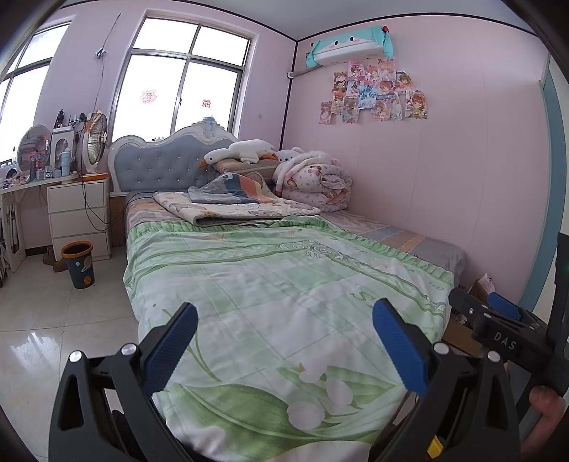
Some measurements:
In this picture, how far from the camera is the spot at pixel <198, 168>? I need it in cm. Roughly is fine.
About 197 cm
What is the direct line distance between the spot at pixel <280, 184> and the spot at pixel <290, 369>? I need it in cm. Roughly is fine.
About 175 cm
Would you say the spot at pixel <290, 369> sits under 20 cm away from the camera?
No
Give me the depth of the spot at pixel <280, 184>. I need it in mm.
About 1885 mm
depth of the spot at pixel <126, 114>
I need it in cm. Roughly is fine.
About 149 cm
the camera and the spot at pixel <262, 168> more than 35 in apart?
Yes
